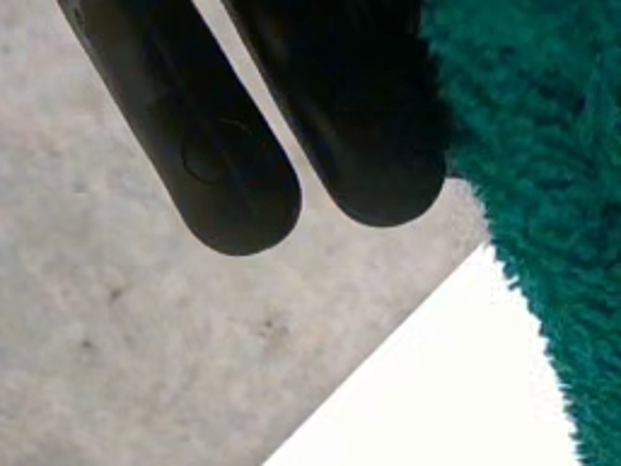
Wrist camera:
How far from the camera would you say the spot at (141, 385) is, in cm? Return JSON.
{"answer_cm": 70.3}
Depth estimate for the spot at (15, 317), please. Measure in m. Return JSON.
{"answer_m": 0.671}
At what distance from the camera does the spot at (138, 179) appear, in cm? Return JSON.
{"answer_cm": 72.0}
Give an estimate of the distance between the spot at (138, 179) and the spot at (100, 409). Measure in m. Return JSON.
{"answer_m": 0.164}
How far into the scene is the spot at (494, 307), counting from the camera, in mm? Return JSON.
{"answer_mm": 701}
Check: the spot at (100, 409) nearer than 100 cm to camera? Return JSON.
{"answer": true}
